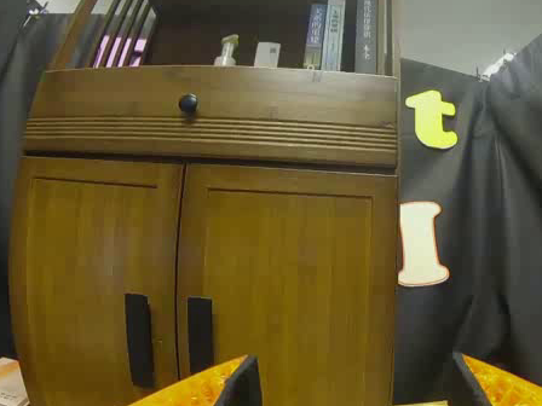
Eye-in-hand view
I'm trying to figure out how much farther back the surface at [428, 120] is than the surface at [71, 106]. Any idea? I'd say 856 mm.
Camera distance of the surface at [300, 5]? 834 mm from the camera.
Determine the distance from the surface at [168, 85] to the surface at [428, 120]. My estimate is 1148 mm.
